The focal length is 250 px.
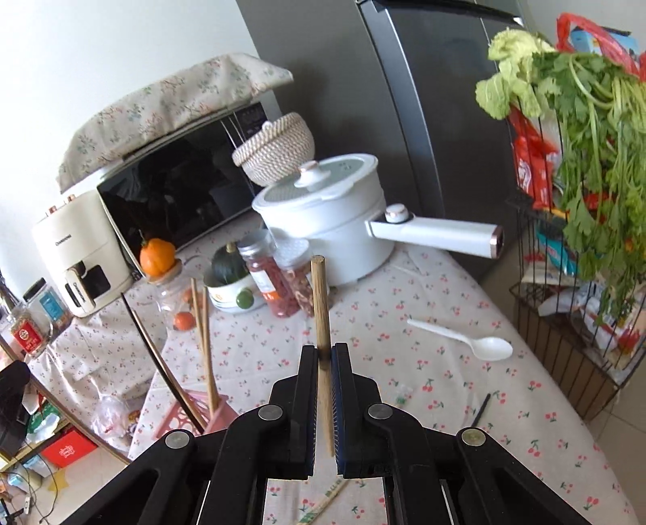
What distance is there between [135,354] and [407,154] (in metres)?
0.873

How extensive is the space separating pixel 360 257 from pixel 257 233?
0.178m

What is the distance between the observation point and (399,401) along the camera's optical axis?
316 millimetres

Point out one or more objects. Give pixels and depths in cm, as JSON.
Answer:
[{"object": "fridge", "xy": [424, 101], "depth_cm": 52.2}, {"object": "air fryer", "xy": [77, 259], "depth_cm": 56.0}, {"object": "microwave", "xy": [174, 194], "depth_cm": 62.7}, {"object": "white plastic spoon", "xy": [464, 339], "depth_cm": 33.6}, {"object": "pink slotted utensil holder", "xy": [219, 420], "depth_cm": 25.8}, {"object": "green squash", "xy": [227, 279], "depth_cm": 55.6}]

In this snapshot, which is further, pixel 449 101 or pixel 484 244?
pixel 449 101

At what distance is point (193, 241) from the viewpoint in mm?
693

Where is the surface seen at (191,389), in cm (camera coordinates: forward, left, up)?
(43.3, 22.2, -19.7)

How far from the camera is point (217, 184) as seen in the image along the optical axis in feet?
2.237

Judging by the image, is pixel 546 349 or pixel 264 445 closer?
pixel 264 445

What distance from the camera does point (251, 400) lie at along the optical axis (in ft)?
1.271

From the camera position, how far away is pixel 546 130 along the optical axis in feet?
0.873

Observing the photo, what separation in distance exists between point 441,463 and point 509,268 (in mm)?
945

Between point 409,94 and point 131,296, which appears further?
point 131,296

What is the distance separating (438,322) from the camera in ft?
1.292

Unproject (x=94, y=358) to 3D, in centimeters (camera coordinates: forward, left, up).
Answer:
(60.2, 62.1, -23.4)

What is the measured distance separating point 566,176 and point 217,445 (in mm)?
303

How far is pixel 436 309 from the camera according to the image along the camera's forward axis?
41.4cm

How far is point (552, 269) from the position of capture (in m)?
0.380
